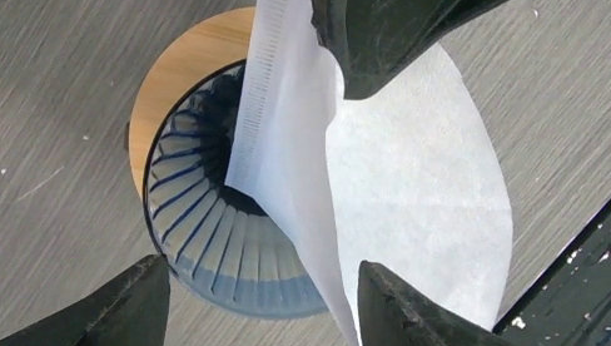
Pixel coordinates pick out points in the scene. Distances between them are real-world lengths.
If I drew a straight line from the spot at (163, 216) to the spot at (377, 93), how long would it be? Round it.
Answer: about 9 cm
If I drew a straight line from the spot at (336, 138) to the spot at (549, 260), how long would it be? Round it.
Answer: about 28 cm
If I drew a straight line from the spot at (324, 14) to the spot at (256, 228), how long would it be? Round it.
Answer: about 13 cm
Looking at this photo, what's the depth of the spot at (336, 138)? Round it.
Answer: about 14 cm
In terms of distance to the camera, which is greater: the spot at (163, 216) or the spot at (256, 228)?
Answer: the spot at (256, 228)
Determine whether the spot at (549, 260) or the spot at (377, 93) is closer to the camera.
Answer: the spot at (377, 93)
